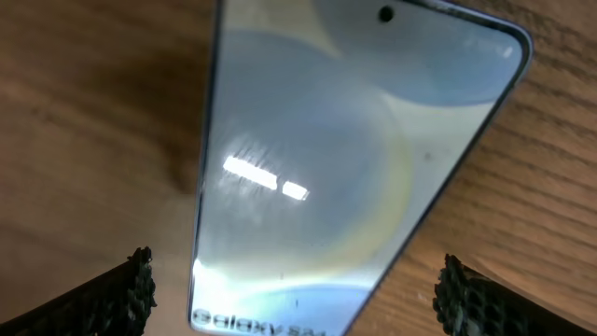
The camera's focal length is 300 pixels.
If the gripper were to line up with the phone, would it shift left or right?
right
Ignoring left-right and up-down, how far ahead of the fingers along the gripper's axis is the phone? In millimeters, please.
7
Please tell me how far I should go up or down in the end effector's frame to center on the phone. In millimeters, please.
up: 57
